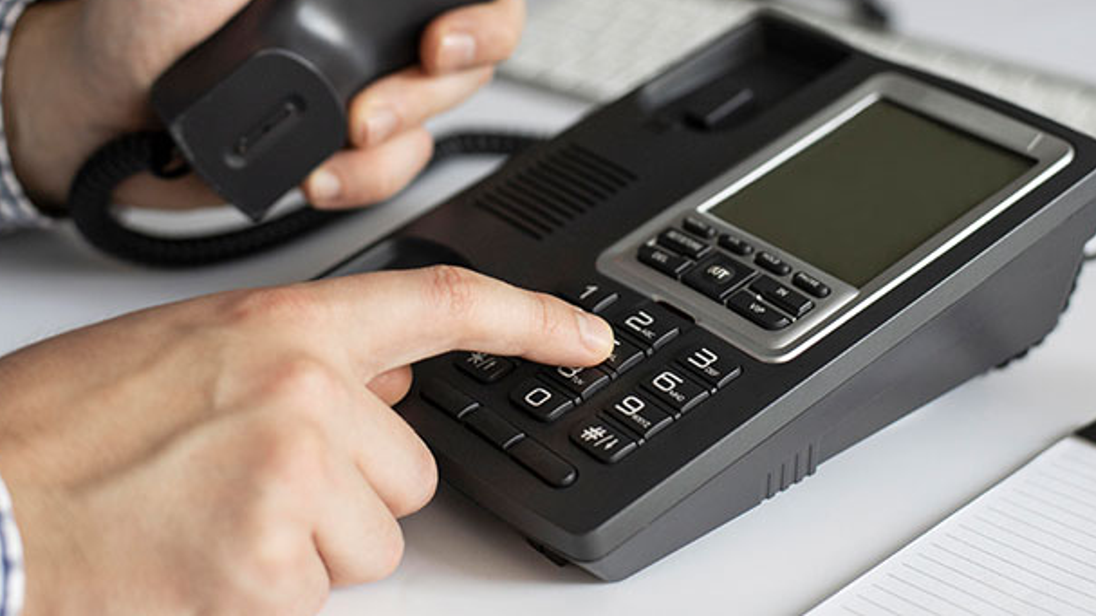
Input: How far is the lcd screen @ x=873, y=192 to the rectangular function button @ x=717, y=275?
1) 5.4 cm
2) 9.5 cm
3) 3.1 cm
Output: 1
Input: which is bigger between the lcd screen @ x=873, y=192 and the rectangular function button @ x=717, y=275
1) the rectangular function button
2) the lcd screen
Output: 2
